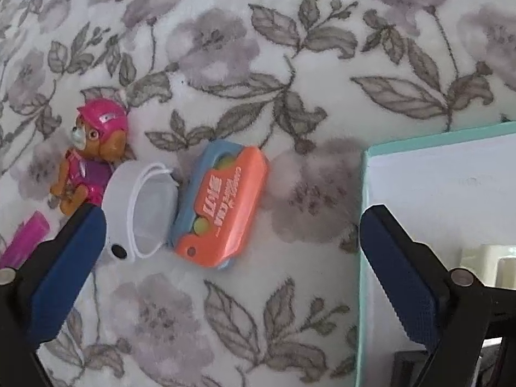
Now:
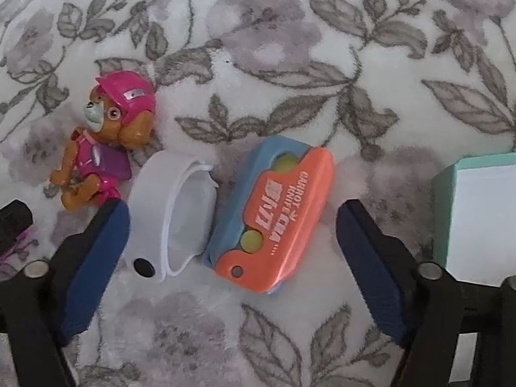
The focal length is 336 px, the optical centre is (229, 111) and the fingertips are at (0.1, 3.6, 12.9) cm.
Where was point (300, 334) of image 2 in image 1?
[254, 304]
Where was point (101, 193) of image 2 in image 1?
[89, 199]
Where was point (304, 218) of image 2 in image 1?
[242, 205]
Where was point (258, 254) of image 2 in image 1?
[206, 236]
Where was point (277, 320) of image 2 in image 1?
[233, 293]
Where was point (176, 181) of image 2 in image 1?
[136, 185]
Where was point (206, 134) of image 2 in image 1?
[169, 144]
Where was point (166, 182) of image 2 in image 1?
[128, 186]
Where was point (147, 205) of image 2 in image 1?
[115, 202]
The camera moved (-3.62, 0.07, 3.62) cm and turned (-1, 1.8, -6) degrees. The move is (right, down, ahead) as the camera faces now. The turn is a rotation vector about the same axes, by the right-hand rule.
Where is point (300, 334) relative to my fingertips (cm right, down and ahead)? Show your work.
Same point in image 1: (254, 304)
Lens distortion: too large to triangulate
Depth by eye ≈ 13.0 cm
Right of the camera ≈ 3.3 cm
Down from the camera ≈ 10.5 cm
Offset = (right, down, depth) − fingertips = (3.3, 10.5, 13.0) − (0.1, 3.6, 12.9) = (3.2, 6.9, 0.1) cm
Is that point where the fingertips would close? no
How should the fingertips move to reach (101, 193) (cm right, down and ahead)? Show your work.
Same point in image 1: (89, 199)
Lens distortion: too large to triangulate
Depth by eye ≈ 16.7 cm
Right of the camera ≈ -6.8 cm
Down from the camera ≈ 4.4 cm
Offset = (right, down, depth) − fingertips = (-6.8, 4.4, 16.7) − (0.1, 3.6, 12.9) = (-6.9, 0.8, 3.8) cm
Is that point where the fingertips would close? no
